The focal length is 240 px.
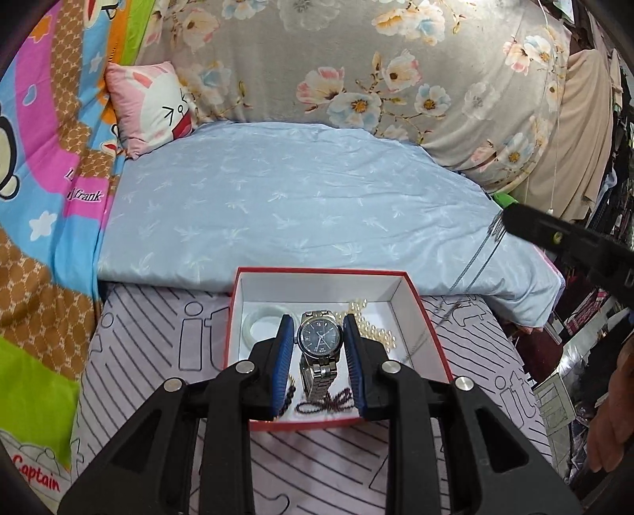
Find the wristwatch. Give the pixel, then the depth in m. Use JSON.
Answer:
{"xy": [319, 340], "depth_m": 0.114}

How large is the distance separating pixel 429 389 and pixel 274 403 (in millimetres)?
52

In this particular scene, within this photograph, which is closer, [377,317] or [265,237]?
[377,317]

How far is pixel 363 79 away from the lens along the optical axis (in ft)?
2.48

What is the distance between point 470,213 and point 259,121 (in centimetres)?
86.9

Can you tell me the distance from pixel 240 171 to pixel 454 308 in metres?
0.55

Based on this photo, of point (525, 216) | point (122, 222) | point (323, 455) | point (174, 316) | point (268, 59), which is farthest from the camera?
point (268, 59)

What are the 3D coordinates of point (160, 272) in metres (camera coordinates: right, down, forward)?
(-0.219, 0.021, 0.289)

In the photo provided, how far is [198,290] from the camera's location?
1.055ft

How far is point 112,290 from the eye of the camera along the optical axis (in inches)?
10.97

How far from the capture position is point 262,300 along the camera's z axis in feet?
1.07

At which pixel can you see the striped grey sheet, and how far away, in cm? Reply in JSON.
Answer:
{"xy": [138, 349], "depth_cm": 23.1}

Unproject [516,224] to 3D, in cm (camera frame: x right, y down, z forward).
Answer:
(11.1, -1.9, 10.2)

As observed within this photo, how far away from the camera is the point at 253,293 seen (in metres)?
0.32

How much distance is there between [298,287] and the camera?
32.0 cm

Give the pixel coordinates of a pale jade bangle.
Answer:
[249,322]

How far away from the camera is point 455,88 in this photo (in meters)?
0.73

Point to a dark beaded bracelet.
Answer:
[291,391]

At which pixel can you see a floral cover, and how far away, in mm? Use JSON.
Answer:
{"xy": [356, 59], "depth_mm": 688}

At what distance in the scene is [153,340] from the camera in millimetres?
246

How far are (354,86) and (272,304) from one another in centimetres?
89.8

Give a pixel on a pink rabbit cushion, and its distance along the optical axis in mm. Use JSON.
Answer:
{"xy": [155, 103], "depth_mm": 530}

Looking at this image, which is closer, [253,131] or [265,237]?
[265,237]
